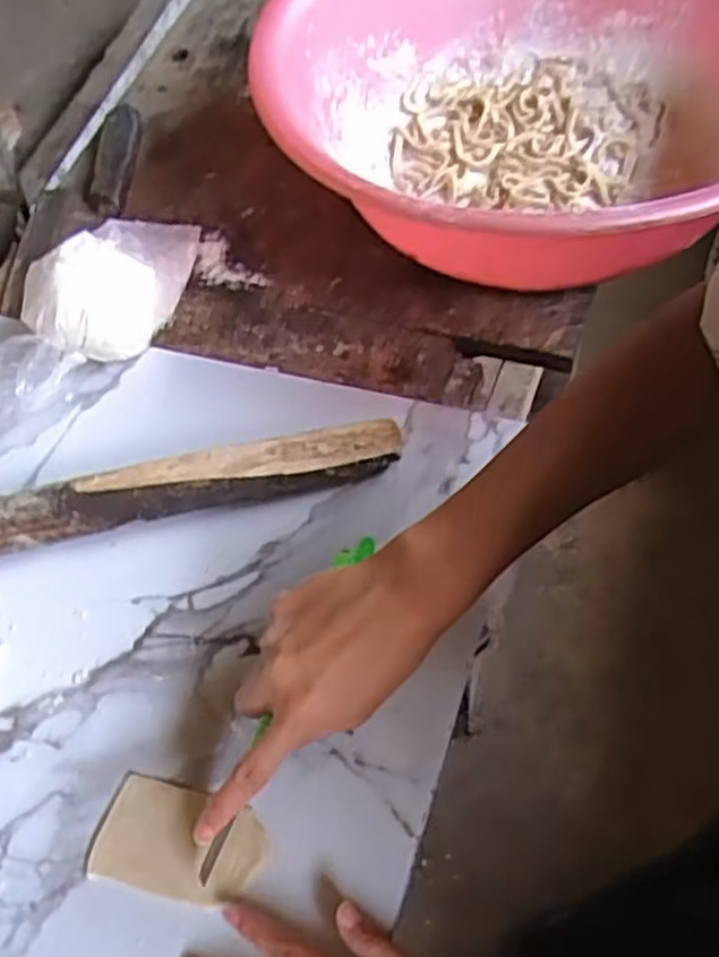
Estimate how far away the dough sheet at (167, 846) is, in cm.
44.1
